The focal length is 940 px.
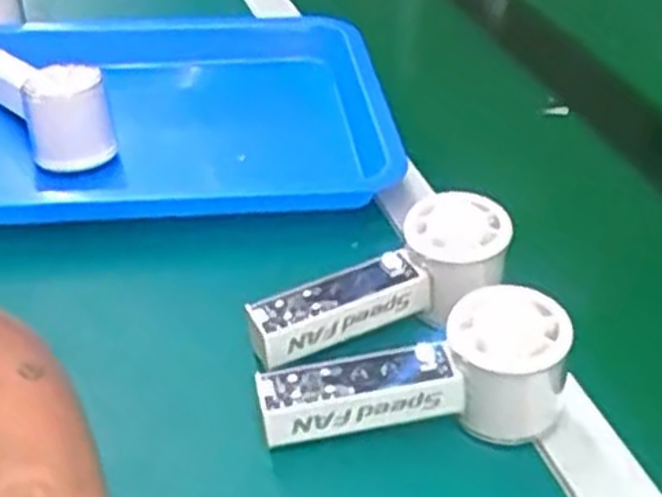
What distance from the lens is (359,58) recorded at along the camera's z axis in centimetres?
75.6

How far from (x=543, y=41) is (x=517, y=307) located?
56.0 cm

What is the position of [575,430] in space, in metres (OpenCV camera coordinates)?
(0.123, 0.092, 0.479)

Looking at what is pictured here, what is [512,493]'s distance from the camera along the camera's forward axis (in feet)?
1.463

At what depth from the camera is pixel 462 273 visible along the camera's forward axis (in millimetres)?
515

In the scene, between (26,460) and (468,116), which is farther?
(468,116)

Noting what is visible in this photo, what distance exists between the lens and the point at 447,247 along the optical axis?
1.644ft

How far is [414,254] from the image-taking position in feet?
1.675

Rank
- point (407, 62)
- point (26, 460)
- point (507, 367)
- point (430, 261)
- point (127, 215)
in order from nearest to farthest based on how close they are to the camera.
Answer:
point (26, 460) → point (507, 367) → point (430, 261) → point (127, 215) → point (407, 62)

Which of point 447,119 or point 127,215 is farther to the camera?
point 447,119

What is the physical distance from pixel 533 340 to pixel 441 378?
47 mm

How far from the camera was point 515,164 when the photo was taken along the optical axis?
0.896 meters

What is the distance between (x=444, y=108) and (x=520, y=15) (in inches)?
5.11

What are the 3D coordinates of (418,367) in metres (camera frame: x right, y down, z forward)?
(0.042, 0.057, 0.454)

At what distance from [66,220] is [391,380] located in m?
0.270

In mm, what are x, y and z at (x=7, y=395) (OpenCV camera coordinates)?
(-120, 55, 346)

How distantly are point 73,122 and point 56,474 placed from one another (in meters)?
0.386

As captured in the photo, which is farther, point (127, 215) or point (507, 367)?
point (127, 215)

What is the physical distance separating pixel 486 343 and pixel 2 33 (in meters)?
0.560

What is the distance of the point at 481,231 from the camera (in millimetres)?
510

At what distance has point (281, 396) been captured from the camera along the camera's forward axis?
0.446 m

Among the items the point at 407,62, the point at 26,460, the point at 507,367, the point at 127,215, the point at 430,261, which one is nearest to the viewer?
the point at 26,460

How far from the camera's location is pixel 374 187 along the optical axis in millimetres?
633
